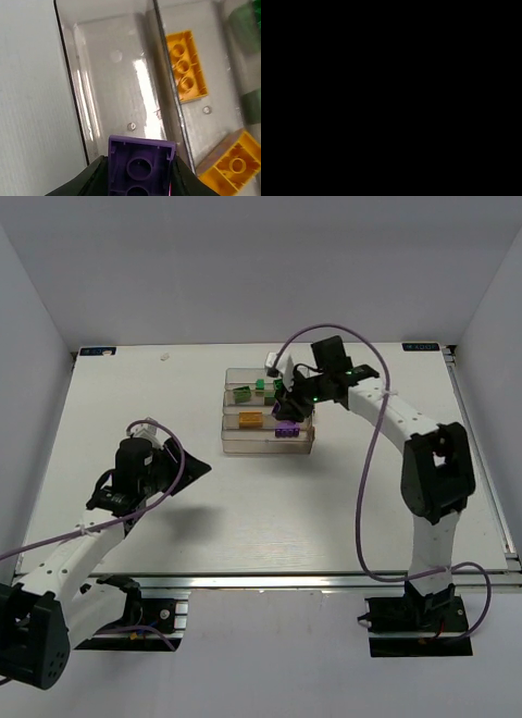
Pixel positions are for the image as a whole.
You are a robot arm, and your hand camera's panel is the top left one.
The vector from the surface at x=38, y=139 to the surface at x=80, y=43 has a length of 4.1 inches.
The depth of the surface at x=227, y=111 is 11.0 inches.
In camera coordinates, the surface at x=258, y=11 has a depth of 10.7 inches.
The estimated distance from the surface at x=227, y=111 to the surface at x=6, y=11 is 9.5 inches.
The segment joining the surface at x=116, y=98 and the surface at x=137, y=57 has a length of 1.8 inches.
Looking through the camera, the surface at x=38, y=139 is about 10.8 inches away.
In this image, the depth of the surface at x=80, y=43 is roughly 11.5 inches.
